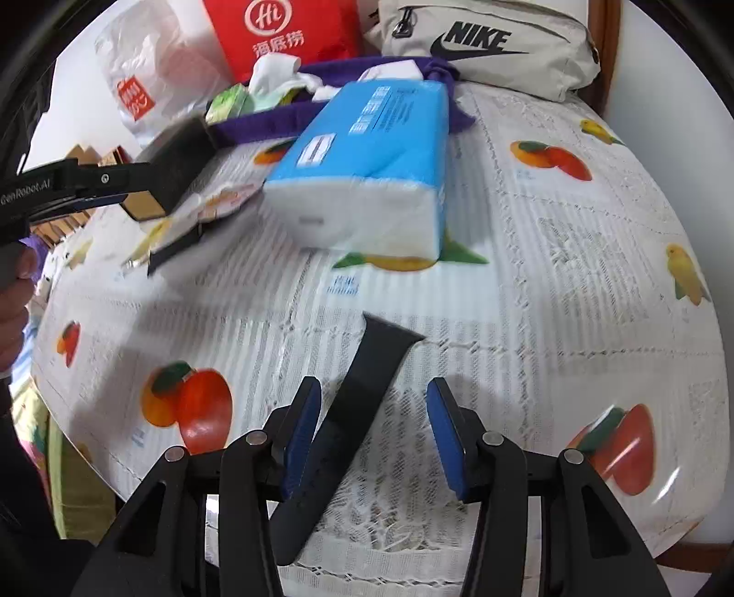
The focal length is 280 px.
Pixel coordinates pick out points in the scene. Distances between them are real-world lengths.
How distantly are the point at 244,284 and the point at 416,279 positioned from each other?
106 millimetres

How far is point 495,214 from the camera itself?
16.7 cm

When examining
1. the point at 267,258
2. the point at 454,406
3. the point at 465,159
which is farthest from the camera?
the point at 465,159

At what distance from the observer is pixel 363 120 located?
0.445 feet

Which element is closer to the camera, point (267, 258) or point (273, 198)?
point (273, 198)

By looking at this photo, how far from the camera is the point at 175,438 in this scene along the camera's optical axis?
0.408 feet

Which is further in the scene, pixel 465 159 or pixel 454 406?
pixel 465 159

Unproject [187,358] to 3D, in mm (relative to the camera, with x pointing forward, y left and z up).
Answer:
(147, 116, -29)

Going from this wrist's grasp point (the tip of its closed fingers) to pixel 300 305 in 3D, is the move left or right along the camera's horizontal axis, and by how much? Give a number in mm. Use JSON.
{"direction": "left", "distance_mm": 41}

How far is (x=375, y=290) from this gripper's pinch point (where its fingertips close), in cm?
5.3

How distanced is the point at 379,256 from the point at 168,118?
537mm

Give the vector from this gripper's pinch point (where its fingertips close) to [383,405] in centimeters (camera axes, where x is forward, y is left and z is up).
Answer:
(-0.7, -0.4, -0.5)

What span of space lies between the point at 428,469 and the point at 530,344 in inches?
3.06

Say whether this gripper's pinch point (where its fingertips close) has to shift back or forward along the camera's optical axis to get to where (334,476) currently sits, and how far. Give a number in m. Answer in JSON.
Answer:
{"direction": "back", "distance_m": 0.020}

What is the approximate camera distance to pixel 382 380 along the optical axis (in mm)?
128

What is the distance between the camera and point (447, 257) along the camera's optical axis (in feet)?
0.51

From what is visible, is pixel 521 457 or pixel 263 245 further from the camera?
pixel 263 245

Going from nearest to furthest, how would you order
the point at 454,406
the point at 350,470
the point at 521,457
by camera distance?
the point at 521,457 < the point at 454,406 < the point at 350,470

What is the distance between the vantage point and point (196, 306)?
0.16m

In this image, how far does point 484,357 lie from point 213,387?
14.6cm

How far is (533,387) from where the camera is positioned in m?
0.12

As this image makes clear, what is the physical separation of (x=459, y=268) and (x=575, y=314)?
74mm

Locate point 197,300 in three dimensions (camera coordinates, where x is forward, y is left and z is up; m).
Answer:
(0.165, 0.119, 0.008)

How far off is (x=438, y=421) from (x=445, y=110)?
18.9 centimetres

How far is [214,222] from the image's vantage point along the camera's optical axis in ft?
0.66

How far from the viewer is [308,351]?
0.459 feet

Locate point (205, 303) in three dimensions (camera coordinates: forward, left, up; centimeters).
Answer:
(16.3, 11.1, 0.6)
